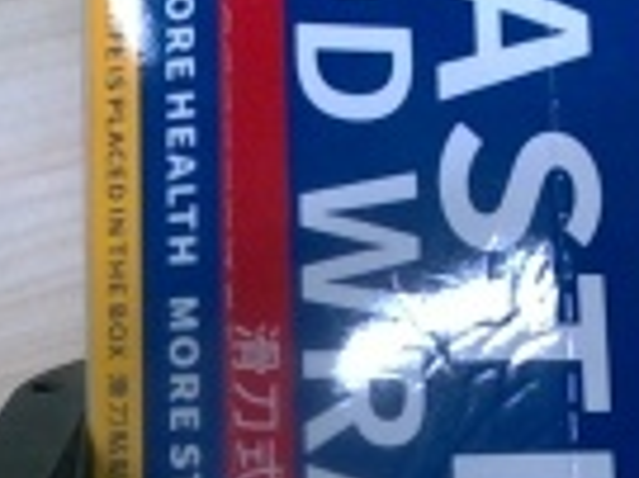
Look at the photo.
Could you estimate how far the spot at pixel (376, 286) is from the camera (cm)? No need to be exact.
roughly 9 centimeters
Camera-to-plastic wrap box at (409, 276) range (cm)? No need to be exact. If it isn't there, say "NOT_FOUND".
roughly 9 centimeters
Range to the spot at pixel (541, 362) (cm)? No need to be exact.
roughly 9 centimeters
